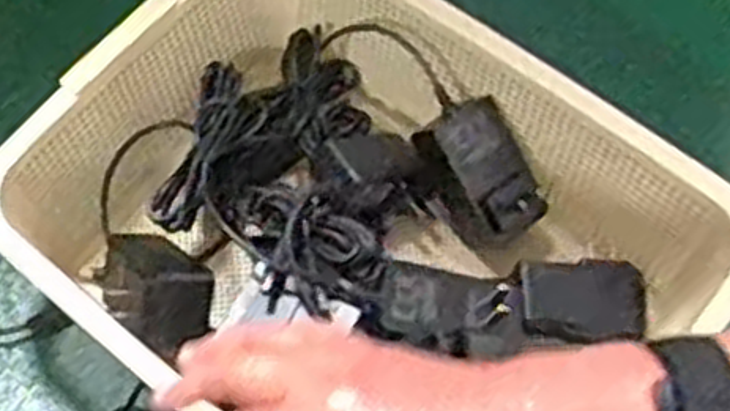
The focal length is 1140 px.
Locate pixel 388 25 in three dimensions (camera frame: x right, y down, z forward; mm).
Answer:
(13, -104, 672)

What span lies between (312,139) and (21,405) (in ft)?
0.758

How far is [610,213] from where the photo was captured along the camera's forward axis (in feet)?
2.165

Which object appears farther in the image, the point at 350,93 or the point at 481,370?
the point at 350,93

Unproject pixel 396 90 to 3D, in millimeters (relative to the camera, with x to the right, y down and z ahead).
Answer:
(19, -72, 724)

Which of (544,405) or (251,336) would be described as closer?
(544,405)

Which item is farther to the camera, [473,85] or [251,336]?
[473,85]

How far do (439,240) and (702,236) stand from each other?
0.150 m

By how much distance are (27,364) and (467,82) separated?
0.308 m

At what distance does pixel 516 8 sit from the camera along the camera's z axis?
0.843 m

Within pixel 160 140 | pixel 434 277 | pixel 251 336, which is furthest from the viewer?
pixel 160 140

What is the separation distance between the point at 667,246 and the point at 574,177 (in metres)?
0.064

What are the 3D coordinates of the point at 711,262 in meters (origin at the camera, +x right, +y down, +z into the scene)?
(0.184, 0.031, 0.624)

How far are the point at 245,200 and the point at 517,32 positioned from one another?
0.916ft

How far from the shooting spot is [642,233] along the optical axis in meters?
0.653

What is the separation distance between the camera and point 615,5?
2.679ft

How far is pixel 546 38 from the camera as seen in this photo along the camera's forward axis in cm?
85.0

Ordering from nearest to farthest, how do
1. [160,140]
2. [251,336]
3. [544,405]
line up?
[544,405] → [251,336] → [160,140]

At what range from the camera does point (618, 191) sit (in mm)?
645

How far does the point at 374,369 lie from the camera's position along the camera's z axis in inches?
17.41

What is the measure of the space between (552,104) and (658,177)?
0.069 meters

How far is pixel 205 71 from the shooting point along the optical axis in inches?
27.37

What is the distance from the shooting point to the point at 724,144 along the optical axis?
84.2cm
